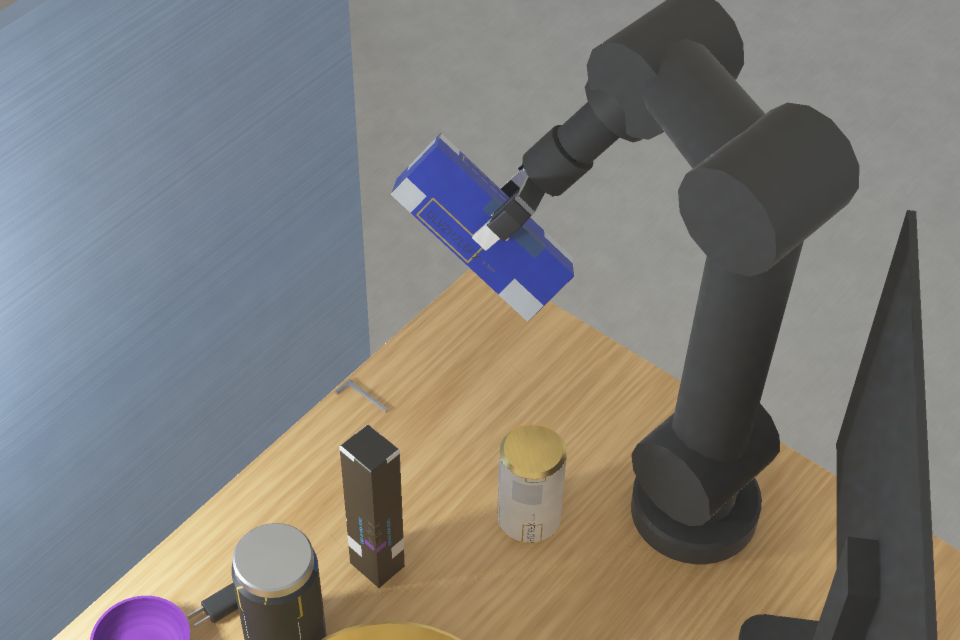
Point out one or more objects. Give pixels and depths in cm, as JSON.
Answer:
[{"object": "box", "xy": [465, 210], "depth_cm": 161.5}]

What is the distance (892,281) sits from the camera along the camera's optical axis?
1411 mm

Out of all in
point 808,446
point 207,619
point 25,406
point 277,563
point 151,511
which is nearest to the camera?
point 277,563

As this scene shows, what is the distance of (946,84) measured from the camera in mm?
3123

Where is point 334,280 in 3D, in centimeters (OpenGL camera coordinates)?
(-18.8, 5.1, -207.7)

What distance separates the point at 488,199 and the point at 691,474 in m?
0.339

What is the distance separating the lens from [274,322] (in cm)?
201.1

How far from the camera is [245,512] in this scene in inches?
65.83

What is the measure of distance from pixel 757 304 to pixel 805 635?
0.393m

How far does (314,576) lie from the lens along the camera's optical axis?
57.79 inches

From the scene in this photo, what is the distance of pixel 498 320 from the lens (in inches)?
72.74

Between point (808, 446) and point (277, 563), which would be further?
point (808, 446)

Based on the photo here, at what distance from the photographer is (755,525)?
5.376 feet

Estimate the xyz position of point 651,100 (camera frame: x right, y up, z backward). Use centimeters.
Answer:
(15.4, 19.7, -144.7)

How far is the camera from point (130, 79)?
156.7 cm

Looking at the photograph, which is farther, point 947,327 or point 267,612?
point 947,327

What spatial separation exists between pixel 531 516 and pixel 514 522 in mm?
24

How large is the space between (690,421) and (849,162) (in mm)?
329
